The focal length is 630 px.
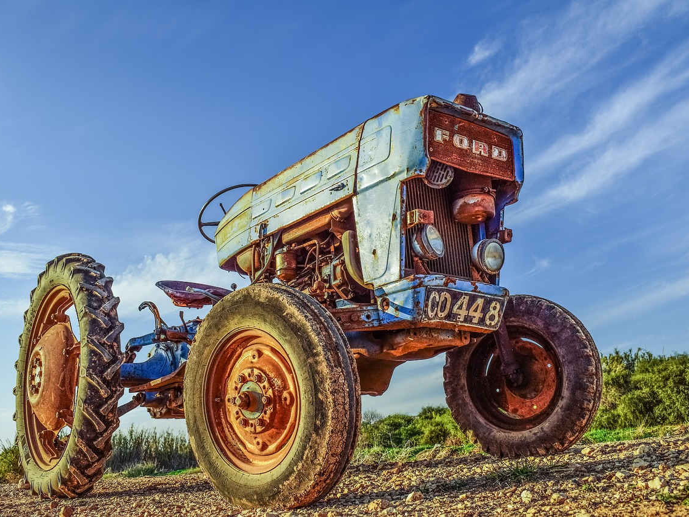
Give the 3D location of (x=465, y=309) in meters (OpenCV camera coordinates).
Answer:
(0.91, 0.38, 4.74)

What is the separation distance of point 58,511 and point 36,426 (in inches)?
79.7

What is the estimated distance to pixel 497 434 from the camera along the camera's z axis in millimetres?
5635

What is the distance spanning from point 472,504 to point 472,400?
97.1 inches

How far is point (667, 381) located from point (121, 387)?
32.7ft

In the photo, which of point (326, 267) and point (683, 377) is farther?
point (683, 377)

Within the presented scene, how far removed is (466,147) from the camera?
5.10m

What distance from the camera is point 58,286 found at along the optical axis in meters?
6.59

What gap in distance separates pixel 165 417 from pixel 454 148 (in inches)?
148

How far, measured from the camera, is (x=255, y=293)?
4.16m

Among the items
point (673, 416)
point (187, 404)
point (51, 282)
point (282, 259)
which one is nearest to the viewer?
point (187, 404)

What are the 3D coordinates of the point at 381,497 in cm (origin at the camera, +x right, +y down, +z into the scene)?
(23, 151, 395)

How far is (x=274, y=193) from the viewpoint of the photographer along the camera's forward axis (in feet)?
19.0

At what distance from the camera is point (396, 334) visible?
4.87 metres

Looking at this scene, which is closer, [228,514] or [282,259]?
[228,514]

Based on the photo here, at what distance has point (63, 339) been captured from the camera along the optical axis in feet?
20.8

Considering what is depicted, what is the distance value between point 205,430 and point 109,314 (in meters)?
1.99

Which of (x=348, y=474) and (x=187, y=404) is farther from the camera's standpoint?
(x=348, y=474)

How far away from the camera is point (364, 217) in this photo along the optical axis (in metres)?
4.92

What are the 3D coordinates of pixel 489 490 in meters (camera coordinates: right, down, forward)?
(0.91, 1.45, 3.94)

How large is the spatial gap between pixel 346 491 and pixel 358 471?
5.38ft

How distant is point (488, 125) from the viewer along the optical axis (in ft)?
17.4

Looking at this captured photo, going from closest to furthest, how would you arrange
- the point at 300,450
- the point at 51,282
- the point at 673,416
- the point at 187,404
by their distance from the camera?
1. the point at 300,450
2. the point at 187,404
3. the point at 51,282
4. the point at 673,416
